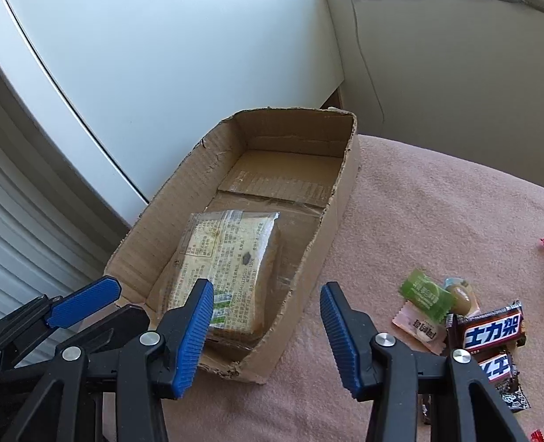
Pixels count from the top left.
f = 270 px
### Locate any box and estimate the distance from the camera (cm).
column 344, row 174, 22 centimetres

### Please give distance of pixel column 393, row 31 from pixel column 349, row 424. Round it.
71 centimetres.

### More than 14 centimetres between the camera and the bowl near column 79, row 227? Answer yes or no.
Not in the image.

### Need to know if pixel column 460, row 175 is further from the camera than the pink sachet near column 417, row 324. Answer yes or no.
Yes.

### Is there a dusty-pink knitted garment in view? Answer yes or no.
No.

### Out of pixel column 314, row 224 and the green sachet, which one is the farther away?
Pixel column 314, row 224.

